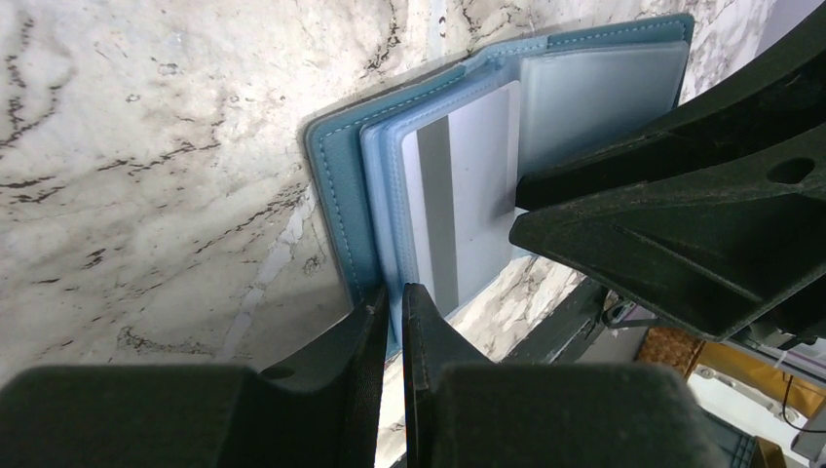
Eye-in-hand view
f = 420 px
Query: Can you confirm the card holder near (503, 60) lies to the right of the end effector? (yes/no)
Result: yes
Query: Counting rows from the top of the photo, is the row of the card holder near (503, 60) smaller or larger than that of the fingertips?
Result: smaller
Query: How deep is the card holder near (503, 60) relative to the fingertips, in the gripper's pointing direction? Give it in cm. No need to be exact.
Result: 6 centimeters
